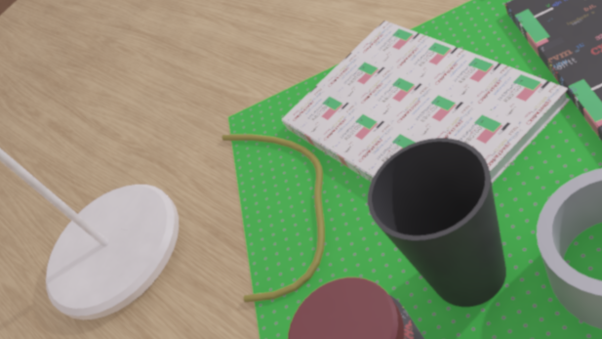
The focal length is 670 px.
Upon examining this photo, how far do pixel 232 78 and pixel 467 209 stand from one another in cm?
38.0

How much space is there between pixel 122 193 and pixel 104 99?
0.702ft

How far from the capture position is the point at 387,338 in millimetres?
342

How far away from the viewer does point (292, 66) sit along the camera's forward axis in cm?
73.0

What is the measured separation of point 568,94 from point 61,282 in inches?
19.34

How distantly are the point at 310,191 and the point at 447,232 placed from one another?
23.2 cm

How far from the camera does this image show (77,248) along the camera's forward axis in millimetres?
666

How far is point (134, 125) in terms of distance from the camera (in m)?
0.792

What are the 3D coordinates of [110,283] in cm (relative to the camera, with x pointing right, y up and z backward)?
(-17.6, -10.6, -61.4)

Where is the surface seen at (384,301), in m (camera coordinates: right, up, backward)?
(0.045, -0.071, -0.356)

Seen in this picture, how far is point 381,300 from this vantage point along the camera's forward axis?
0.357 meters

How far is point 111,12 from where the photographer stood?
3.292 ft

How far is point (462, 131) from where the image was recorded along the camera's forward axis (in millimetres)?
551

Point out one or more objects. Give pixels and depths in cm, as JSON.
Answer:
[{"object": "book", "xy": [421, 103], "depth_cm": 59.1}, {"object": "cup", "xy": [435, 203], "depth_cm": 46.8}]

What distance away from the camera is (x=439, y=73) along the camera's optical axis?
1.983ft
